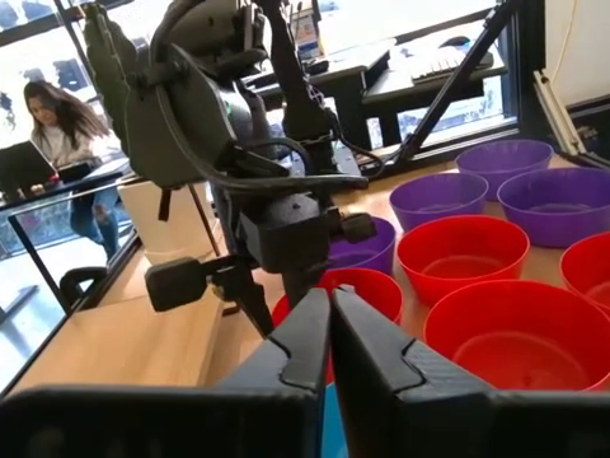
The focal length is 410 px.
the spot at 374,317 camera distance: 8.4 centimeters
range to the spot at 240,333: 44.0 centimeters
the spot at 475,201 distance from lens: 48.1 centimeters
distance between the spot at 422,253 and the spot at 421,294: 7.1 centimeters
